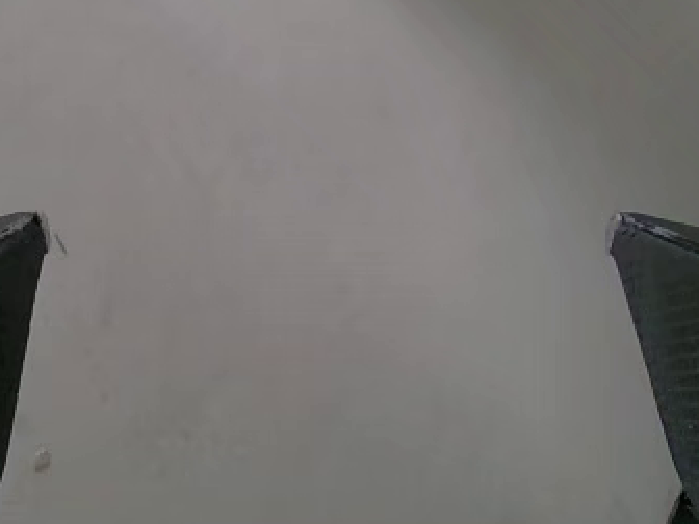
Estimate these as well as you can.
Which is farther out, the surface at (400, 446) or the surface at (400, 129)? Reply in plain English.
Looks like the surface at (400, 129).
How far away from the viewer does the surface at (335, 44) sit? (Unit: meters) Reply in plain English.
Estimated at 0.16 meters.
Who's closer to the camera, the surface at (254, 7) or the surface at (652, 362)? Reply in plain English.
The surface at (652, 362).
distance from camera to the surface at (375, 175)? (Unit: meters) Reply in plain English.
That's 0.16 meters.
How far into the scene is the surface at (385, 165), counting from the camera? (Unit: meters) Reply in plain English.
I'd say 0.16 meters.
